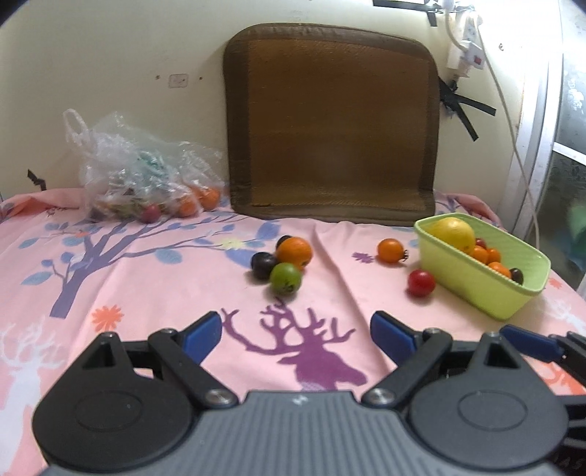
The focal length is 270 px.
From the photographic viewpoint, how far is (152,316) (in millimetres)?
195

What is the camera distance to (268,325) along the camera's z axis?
20.8cm

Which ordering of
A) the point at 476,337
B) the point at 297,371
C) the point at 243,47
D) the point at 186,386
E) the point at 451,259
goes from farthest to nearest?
1. the point at 243,47
2. the point at 451,259
3. the point at 476,337
4. the point at 297,371
5. the point at 186,386

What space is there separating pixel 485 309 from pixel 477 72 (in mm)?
493

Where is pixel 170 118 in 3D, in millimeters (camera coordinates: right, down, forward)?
(-213, -219, 375)

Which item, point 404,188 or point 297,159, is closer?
point 297,159

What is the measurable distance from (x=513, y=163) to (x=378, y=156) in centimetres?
40.0

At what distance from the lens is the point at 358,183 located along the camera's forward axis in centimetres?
46.1

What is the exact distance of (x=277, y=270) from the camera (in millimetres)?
235

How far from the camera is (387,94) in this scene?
0.39 meters

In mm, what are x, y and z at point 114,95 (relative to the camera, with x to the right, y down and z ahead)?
(-319, -269, 329)

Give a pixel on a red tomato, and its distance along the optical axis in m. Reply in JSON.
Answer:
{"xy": [421, 283], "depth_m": 0.247}

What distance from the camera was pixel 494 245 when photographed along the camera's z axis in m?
0.33

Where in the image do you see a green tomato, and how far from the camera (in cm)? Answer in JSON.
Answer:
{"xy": [286, 278], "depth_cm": 23.1}

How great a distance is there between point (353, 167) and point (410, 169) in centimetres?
11.4

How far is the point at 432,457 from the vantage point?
35 millimetres

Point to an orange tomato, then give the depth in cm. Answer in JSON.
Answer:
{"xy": [390, 250], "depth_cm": 30.5}

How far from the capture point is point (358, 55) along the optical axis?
0.35 meters

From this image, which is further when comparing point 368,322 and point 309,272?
point 309,272

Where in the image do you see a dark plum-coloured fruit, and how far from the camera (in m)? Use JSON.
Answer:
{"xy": [263, 264], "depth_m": 0.252}

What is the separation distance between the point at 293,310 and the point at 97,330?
0.17m

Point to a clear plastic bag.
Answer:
[139,175]
